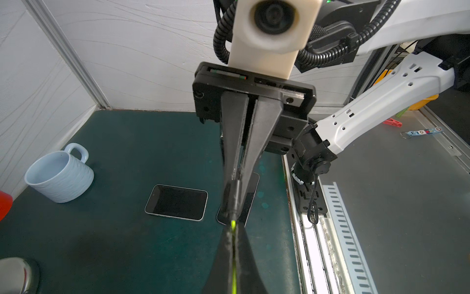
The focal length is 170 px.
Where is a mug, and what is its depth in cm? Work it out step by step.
Location: (59, 176)
Opposite edges: (50, 153), (72, 199)
Apparent span = √((72 − 50)² + (199 − 153)²) = 51 px
True span ≈ 12.4 cm
Distance = focal length × true span / apparent span = 170 × 12.4 / 51 = 41.3 cm
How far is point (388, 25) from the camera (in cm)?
20.3
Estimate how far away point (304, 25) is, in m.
0.10
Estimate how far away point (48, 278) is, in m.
0.33
